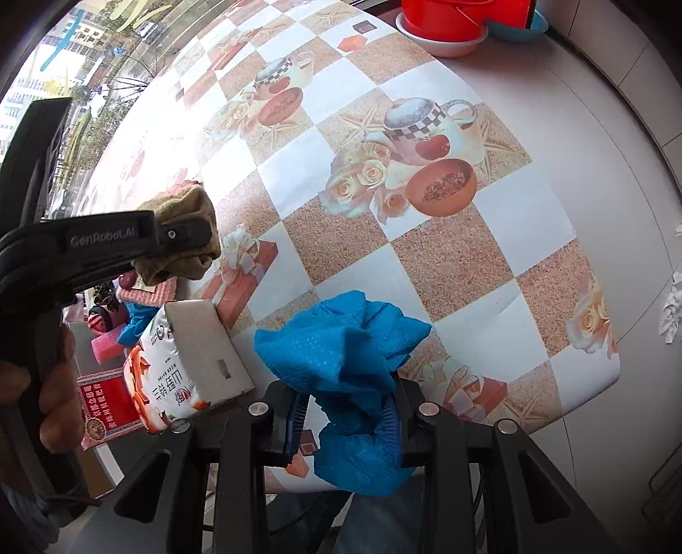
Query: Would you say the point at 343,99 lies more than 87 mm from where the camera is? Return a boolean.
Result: true
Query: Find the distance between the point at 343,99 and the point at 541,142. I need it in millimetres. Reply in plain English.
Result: The segment joining the point at 343,99 and the point at 541,142 has a length of 196 mm.
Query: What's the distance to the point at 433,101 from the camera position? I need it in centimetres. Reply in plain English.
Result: The point at 433,101 appears at a camera distance of 18.6 cm.
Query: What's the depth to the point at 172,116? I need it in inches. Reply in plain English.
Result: The point at 172,116 appears at a camera distance of 12.1 in.
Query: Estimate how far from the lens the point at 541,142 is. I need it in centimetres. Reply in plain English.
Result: The range from the camera to the point at 541,142 is 15.8 cm.
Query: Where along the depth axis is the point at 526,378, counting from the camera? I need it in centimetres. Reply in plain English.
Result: Along the camera's viewing axis, the point at 526,378 is 17.3 cm out.
